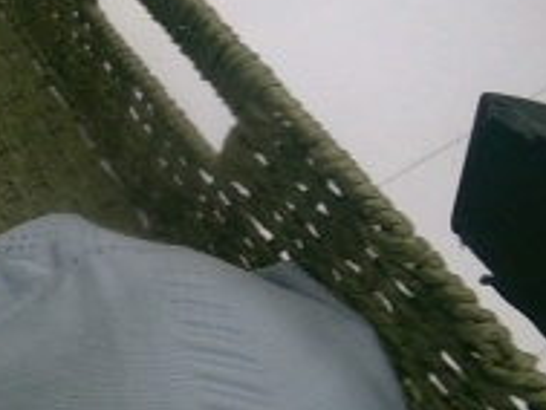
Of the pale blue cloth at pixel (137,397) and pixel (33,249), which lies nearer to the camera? It looks like the pale blue cloth at pixel (137,397) is nearer.
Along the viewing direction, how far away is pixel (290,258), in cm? Close to 18.2 centimetres.
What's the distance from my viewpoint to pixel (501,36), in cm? About 37.4 centimetres.
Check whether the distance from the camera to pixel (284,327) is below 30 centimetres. yes
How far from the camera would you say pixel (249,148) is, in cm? That's 16.6 centimetres.
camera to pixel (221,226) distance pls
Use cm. It's 20.5 centimetres away.
